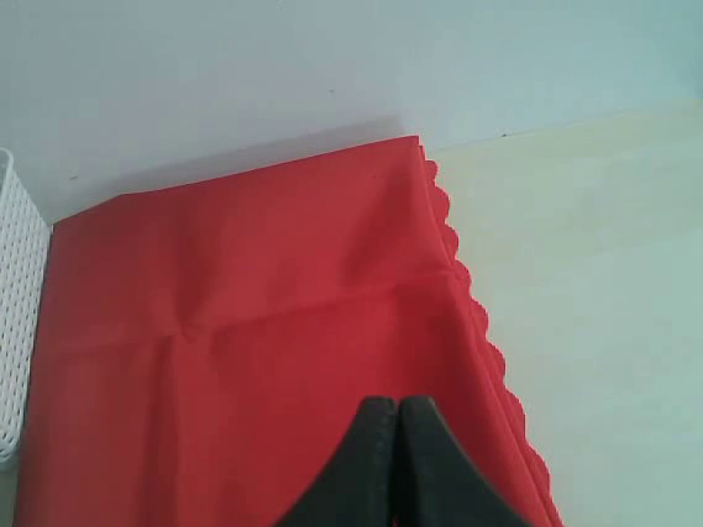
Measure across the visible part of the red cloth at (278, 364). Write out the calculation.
Actual size ≈ 29.9 cm
Edge pixels: (32, 388), (488, 345)
Size in the image = √((488 - 32)² + (388 - 345)²) = 458 px
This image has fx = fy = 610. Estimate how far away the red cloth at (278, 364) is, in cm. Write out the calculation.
Depth = focal length · actual size / size in the image = 610 · 29.9 / 458 = 39.8 cm
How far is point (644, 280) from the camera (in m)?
0.444
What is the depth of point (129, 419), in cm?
38.7
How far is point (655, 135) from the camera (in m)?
0.535
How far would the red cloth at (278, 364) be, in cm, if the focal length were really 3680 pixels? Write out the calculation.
Depth = focal length · actual size / size in the image = 3680 · 29.9 / 458 = 240.2 cm
